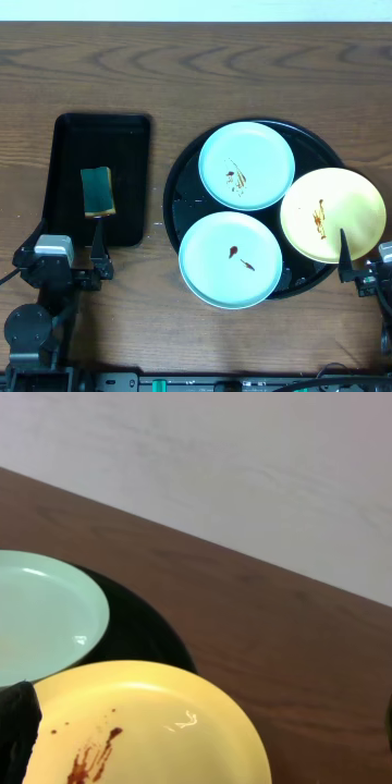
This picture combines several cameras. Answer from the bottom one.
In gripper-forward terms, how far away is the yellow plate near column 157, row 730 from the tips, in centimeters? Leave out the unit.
11.0
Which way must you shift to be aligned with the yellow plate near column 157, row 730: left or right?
left
